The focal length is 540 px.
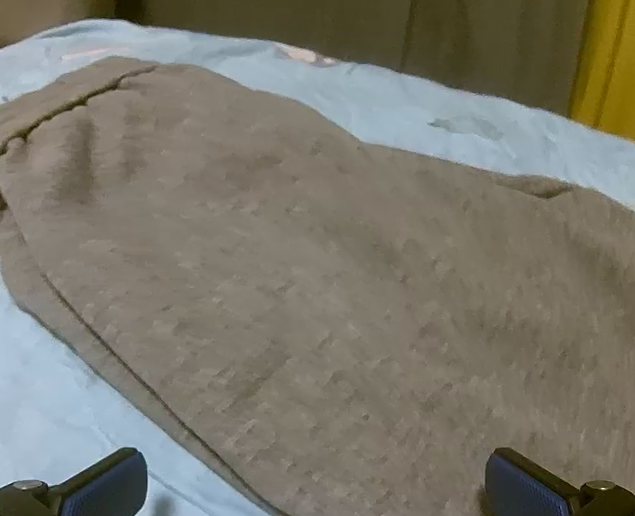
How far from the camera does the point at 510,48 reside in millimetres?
1097

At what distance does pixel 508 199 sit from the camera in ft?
0.951

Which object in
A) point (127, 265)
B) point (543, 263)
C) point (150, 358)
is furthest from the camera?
point (543, 263)

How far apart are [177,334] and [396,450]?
0.089 meters

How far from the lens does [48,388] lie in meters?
0.193

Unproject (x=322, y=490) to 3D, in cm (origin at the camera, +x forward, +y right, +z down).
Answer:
(16.0, 0.2, 7.3)

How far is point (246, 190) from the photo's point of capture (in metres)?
0.270

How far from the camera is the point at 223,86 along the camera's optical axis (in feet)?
1.085

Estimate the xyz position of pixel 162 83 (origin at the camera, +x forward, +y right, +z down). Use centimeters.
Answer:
(32.8, -9.9, -11.5)

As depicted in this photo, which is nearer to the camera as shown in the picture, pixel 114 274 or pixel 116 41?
pixel 114 274

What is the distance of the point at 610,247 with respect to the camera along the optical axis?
265 mm

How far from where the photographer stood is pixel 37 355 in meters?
0.206

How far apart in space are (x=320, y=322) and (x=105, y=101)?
7.96 inches

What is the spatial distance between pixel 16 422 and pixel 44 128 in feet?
0.565

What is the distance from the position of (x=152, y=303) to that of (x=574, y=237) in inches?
8.62

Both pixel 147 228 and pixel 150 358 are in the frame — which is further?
pixel 147 228

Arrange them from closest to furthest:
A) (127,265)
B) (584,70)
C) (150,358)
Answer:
(150,358) < (127,265) < (584,70)

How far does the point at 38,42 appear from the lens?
64.0 cm

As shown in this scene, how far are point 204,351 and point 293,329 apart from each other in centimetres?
3.6

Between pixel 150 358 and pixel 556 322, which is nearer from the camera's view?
pixel 150 358

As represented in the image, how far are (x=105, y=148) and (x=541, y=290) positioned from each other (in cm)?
23.9

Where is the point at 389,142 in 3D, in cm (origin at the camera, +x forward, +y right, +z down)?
(40.8, 5.4, -8.9)

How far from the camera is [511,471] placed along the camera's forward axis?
0.380ft
